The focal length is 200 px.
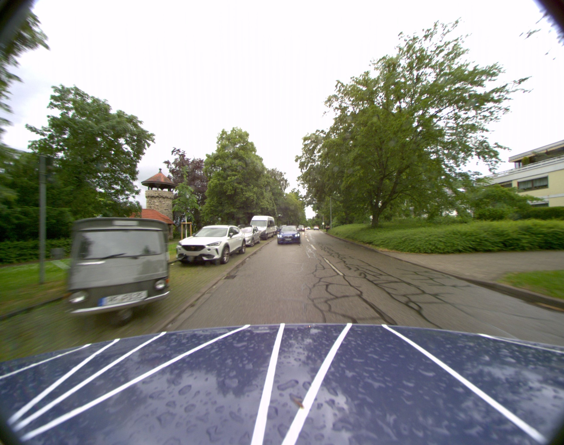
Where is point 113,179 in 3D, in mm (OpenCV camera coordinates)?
(-15192, -4037, 17723)

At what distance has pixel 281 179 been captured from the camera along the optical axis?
195 feet

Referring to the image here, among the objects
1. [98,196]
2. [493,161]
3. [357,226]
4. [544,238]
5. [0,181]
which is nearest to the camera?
[0,181]

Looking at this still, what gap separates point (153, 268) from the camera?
129 inches

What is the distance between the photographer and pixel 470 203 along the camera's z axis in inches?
741

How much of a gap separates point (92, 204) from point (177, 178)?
2052 centimetres

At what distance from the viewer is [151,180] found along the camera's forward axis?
27.5m

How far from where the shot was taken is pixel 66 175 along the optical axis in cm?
1438

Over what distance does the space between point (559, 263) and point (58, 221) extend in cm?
2523

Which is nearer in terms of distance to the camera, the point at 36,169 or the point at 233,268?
the point at 36,169

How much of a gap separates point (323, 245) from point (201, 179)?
28.8 m

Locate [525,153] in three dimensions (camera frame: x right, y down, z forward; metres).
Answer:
(30.25, -8.87, 24.74)

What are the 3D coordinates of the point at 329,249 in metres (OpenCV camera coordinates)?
(3.08, 1.65, 13.18)

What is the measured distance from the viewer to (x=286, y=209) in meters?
60.2

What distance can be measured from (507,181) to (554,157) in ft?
14.0

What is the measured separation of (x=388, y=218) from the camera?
28.3 metres

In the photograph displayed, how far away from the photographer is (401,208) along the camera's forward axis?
23.6 m

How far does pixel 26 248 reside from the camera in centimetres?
1147

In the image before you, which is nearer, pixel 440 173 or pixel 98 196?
pixel 440 173

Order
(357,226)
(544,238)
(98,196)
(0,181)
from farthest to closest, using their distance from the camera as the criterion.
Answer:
1. (357,226)
2. (98,196)
3. (544,238)
4. (0,181)

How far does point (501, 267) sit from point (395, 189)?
32.1ft

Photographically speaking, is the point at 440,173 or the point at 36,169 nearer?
the point at 36,169

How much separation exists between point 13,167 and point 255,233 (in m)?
11.2
